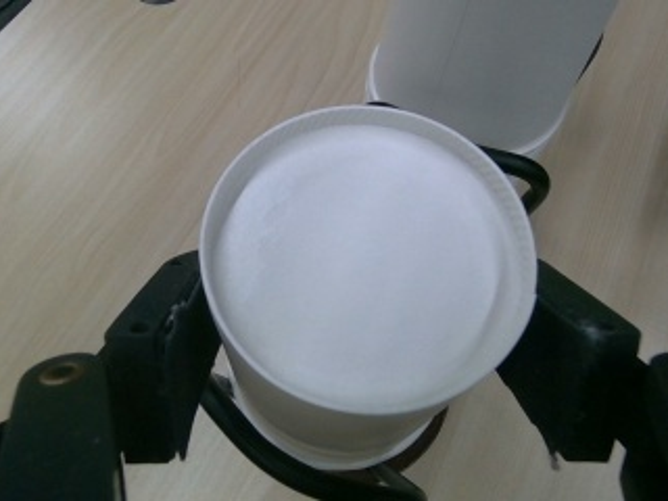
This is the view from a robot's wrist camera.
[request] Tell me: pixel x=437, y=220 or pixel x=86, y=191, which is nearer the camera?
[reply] pixel x=437, y=220
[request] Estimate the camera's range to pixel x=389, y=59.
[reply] 6.0 in
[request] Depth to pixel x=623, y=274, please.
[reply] 10.3 in
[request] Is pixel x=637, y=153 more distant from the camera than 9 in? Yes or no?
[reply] yes
